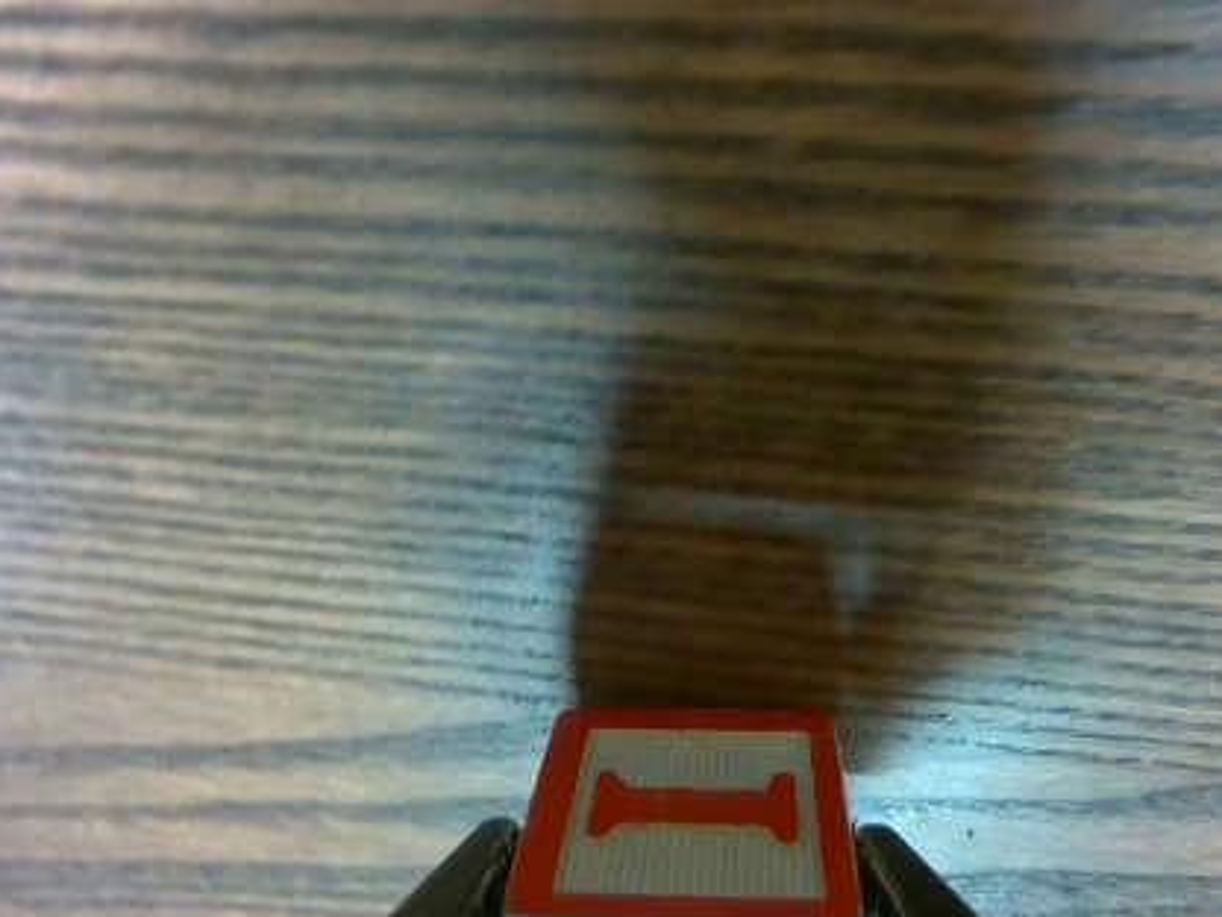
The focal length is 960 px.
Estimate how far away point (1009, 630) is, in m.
0.09
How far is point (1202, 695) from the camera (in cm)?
9.4
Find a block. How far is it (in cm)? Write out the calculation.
Location: (682, 906)
Opposite edges: (509, 883), (856, 883)
Size in the image = 856 - 509 = 347 px
Real size ≈ 3.0 cm
Depth = focal length * real size / size in the image = 960 * 3.0 / 347 = 8.3 cm
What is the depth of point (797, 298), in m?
0.08
